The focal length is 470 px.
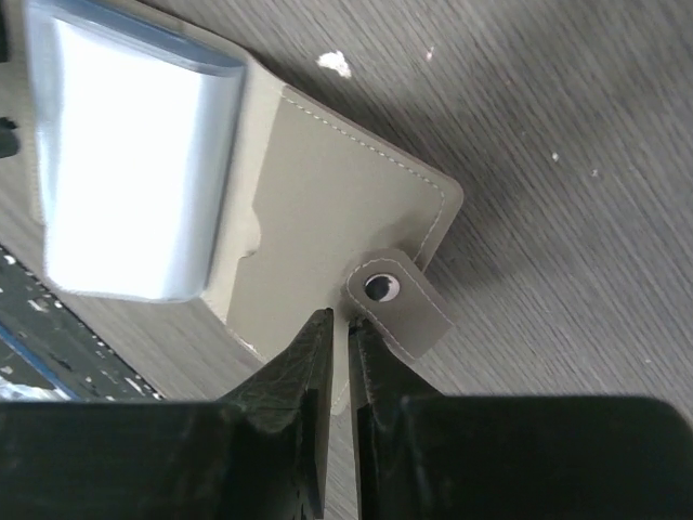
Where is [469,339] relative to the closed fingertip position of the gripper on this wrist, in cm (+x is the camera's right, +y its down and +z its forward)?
(4.7, 0.9, 2.2)

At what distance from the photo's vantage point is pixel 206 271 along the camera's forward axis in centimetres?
17.9

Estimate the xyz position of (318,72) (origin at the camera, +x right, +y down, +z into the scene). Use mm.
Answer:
(-8, -55, 138)

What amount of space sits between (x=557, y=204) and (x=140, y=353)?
20.7cm

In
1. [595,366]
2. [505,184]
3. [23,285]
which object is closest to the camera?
[505,184]

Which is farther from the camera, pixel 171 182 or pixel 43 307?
pixel 43 307

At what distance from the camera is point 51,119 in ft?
0.487

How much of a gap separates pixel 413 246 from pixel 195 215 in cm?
7.6

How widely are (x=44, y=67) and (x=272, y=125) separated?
70mm

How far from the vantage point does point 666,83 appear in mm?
114

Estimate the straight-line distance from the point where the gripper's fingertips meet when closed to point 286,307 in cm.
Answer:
2.5

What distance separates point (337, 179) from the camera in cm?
13.7

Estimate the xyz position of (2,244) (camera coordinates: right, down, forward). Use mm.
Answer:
(-168, -8, 227)

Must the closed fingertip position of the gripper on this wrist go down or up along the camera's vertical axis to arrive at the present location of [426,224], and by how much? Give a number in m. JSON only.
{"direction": "up", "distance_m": 0.030}

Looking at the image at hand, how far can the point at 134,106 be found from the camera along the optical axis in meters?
0.139

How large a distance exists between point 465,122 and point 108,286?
0.447 ft

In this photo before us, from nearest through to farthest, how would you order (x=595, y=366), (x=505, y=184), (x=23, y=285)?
(x=505, y=184)
(x=595, y=366)
(x=23, y=285)

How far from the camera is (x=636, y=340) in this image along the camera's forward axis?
0.496 ft

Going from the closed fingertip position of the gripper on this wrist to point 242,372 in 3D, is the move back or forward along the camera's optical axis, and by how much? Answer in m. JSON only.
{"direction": "forward", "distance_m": 0.073}

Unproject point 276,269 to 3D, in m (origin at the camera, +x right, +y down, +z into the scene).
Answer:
(-0.024, 0.003, 0.160)

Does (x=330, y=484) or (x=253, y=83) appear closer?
(x=253, y=83)

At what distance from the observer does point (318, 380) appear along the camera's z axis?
0.104m

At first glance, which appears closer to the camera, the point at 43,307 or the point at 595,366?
the point at 595,366

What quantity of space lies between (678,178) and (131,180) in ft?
0.527

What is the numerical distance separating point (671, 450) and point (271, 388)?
0.065m

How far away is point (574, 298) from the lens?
150 mm

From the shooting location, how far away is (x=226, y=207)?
0.536 feet
